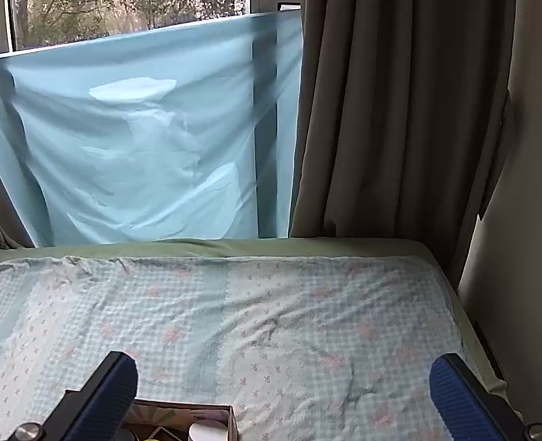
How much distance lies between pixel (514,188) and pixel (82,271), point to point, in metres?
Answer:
~1.187 m
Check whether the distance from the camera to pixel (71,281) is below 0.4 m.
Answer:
No.
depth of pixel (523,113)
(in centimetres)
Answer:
Approximately 66.5 cm.
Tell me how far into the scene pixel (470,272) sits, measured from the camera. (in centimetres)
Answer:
Close to 98.6 cm.
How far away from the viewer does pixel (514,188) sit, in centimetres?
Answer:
Roughly 74.4 cm.
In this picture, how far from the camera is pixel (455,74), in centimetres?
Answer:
Approximately 68.6 cm.
